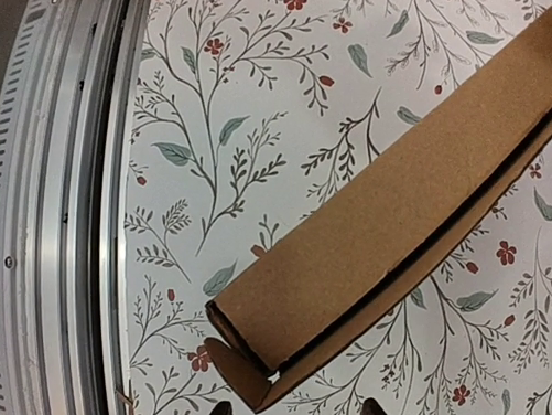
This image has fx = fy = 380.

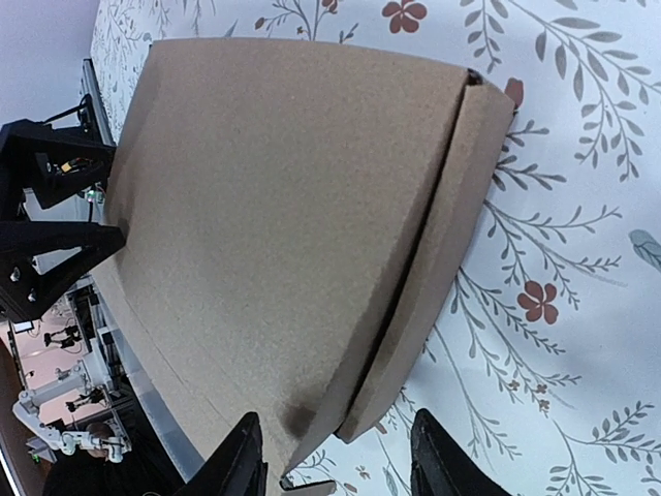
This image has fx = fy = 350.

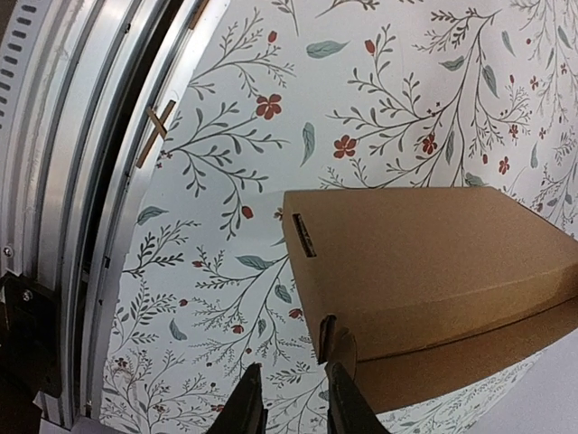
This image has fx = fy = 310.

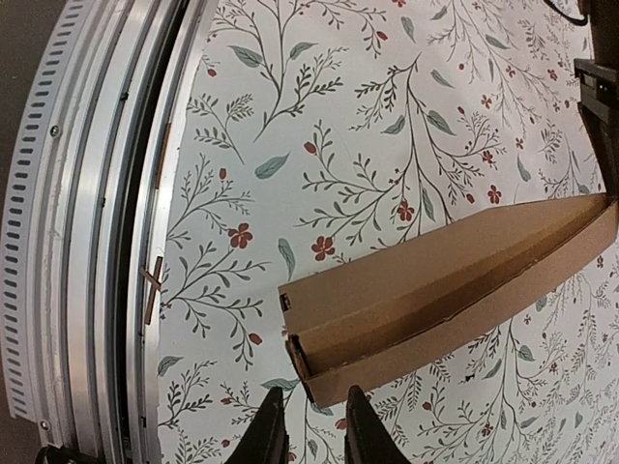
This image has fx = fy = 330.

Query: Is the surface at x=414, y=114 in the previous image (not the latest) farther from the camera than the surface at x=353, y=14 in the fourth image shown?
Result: No.
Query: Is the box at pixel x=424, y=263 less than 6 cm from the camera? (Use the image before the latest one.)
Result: No.
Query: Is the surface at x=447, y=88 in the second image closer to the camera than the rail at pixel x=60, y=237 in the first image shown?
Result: Yes.
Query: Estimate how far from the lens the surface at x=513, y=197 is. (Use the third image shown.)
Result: 26.2 cm.
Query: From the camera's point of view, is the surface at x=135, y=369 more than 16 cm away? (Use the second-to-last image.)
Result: Yes.
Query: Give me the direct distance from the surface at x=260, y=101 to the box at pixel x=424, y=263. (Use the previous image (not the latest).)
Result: 14.8 cm.
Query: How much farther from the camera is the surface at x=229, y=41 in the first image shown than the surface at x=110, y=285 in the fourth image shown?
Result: 4.9 cm.
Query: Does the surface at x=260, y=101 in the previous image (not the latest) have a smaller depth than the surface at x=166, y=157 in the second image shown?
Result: No.
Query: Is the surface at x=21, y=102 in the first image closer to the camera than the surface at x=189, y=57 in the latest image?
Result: No.
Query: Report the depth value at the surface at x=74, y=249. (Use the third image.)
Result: 22.2 cm.
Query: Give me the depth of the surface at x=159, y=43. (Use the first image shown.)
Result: 29.2 cm.
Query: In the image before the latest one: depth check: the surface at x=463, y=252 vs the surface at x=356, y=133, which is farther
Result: The surface at x=356, y=133.
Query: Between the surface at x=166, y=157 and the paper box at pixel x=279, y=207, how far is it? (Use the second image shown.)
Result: 7.6 cm.
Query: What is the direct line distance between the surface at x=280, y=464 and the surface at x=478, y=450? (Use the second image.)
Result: 8.0 cm.
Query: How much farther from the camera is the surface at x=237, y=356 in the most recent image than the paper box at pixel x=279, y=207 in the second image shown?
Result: 14.5 cm.
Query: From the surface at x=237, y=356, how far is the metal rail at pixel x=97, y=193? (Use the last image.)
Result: 17.3 cm.
